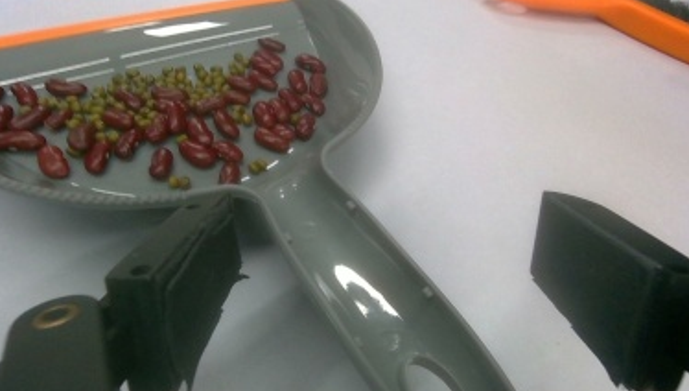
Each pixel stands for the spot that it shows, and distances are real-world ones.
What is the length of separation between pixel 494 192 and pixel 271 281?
111 mm

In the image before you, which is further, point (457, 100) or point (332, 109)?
point (457, 100)

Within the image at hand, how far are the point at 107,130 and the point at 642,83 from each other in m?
0.331

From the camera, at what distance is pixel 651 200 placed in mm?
204

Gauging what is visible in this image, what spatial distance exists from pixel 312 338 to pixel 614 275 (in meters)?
0.092

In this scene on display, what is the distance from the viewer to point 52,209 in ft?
0.479

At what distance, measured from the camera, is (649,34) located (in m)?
0.311

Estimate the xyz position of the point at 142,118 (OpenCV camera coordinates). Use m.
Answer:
(-0.088, -0.033, 0.174)

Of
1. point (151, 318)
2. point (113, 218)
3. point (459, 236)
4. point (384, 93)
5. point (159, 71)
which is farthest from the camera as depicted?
point (384, 93)

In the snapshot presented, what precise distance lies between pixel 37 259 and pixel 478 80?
232 millimetres

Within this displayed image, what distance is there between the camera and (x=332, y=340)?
133mm

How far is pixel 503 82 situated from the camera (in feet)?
0.806

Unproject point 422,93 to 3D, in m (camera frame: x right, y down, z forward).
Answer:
(0.044, -0.058, 0.224)

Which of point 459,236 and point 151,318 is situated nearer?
point 151,318

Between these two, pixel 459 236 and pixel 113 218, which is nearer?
pixel 113 218

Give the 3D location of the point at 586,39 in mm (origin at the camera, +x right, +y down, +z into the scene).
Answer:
(187, -120, 303)

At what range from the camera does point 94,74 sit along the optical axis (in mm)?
185

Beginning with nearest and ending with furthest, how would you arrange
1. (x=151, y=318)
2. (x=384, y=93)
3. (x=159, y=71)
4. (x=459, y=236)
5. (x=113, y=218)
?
(x=151, y=318) < (x=113, y=218) < (x=459, y=236) < (x=159, y=71) < (x=384, y=93)

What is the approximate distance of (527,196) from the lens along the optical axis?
19.0 centimetres

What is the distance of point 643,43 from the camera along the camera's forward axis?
0.317 m

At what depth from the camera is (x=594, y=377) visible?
0.468 ft

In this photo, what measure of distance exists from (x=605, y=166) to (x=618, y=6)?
18.7 cm

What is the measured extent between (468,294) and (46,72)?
20.5cm
